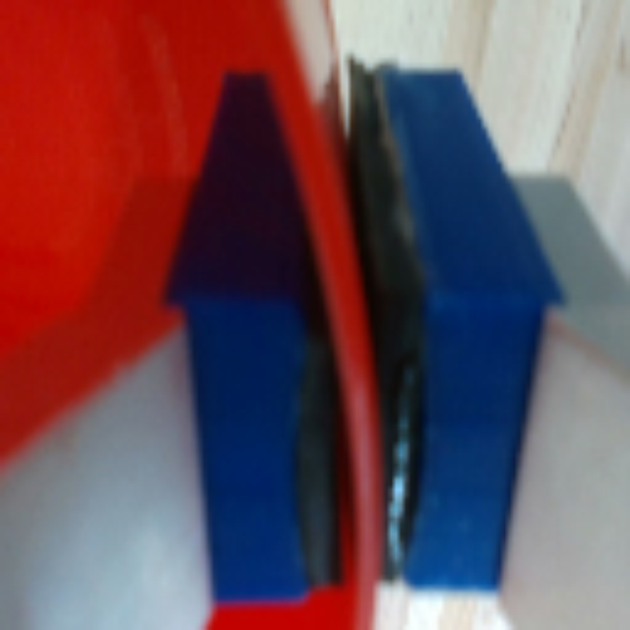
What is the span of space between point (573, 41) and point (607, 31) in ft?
0.09

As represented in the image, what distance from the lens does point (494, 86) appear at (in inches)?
17.28

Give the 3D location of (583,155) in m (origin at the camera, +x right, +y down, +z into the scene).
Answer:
(0.206, -0.091, 0.472)

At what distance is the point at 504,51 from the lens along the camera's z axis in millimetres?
431

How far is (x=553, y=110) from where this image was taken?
45.5cm

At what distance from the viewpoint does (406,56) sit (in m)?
0.42

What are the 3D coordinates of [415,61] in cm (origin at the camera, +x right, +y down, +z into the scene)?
(6.9, -13.0, 42.1)

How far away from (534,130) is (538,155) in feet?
0.05

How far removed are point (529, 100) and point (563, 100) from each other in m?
0.03

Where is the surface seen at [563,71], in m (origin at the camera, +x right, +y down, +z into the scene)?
(0.180, -0.132, 0.446)

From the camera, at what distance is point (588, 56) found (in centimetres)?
44.6

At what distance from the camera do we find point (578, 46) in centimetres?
44.2

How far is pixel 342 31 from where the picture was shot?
403 millimetres

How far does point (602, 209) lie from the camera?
1.616ft

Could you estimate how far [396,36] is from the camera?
413mm
